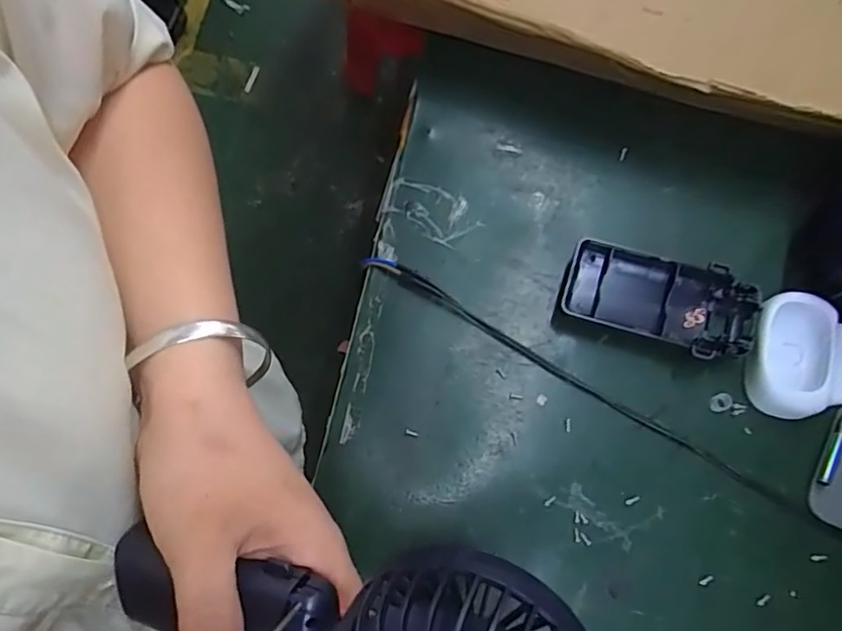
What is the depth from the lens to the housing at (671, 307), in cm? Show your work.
Opposite edges: (565, 273), (755, 325)
True span across the line of sight ≈ 10.3 cm
Apparent span = √((755 - 565)² + (325 - 273)²) = 197 px
Focal length ≈ 590 px
Distance = focal length × true span / apparent span = 590 × 10.3 / 197 = 30.8 cm
